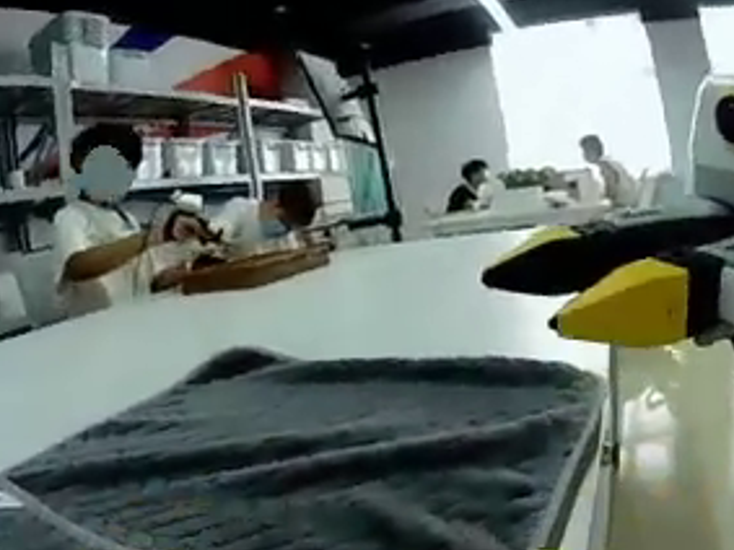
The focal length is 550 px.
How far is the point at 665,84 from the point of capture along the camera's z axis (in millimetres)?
4960

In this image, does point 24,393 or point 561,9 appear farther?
point 561,9

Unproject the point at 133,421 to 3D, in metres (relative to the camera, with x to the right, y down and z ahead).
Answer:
(-0.174, 0.107, 0.372)

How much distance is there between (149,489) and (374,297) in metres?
0.578

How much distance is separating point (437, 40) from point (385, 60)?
63.7 centimetres

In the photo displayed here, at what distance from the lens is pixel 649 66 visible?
498.0cm

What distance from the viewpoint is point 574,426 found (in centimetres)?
26.4

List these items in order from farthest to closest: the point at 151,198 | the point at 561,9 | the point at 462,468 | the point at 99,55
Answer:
the point at 561,9
the point at 151,198
the point at 99,55
the point at 462,468

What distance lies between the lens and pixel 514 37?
5.470m

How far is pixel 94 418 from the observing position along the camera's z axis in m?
0.408

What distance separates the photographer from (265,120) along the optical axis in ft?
14.270

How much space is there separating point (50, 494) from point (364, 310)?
0.499m

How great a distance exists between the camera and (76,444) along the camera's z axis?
1.106 feet

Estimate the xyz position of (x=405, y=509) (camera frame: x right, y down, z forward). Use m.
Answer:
(0.017, 0.096, 0.211)

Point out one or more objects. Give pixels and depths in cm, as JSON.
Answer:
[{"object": "grey towel", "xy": [289, 502], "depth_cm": 23.6}]

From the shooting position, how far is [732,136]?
20.1 centimetres

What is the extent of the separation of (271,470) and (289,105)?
13.991 ft

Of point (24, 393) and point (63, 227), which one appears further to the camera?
point (63, 227)
